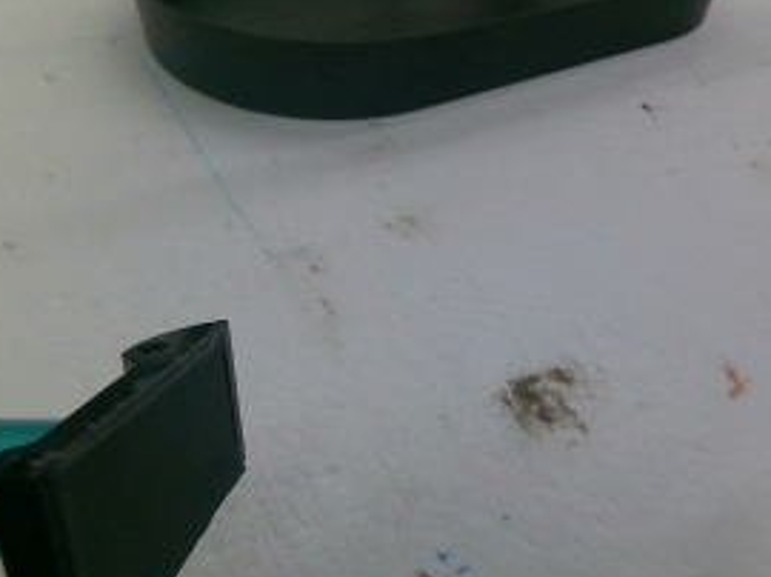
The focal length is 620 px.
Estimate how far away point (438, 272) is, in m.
0.18
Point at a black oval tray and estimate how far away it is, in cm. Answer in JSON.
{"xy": [295, 44], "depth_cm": 20.2}
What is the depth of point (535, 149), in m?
0.23
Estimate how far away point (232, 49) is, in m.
0.21
